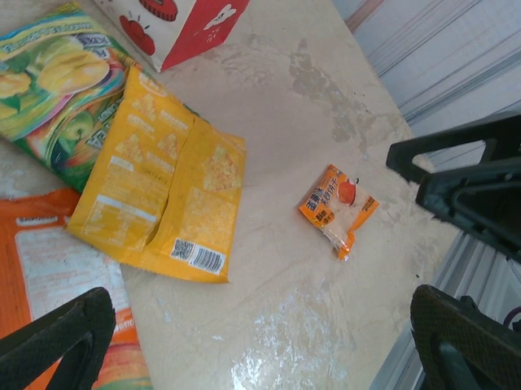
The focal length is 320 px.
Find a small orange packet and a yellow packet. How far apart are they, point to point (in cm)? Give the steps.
Small orange packet: at (339, 206), depth ≈ 36.8 cm
Yellow packet: at (122, 215), depth ≈ 21.2 cm
Gap in the image plane ≈ 18.5 cm
Depth gap = 36.8 - 21.2 = 15.6 cm
Straight-line distance = √(gap in the image plane² + depth gap²) = √(18.5² + 15.6²) = 24.2 cm
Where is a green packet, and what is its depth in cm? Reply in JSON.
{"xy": [63, 68], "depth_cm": 22.7}
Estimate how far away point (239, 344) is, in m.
0.26
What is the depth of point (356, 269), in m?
0.36
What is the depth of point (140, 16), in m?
0.27
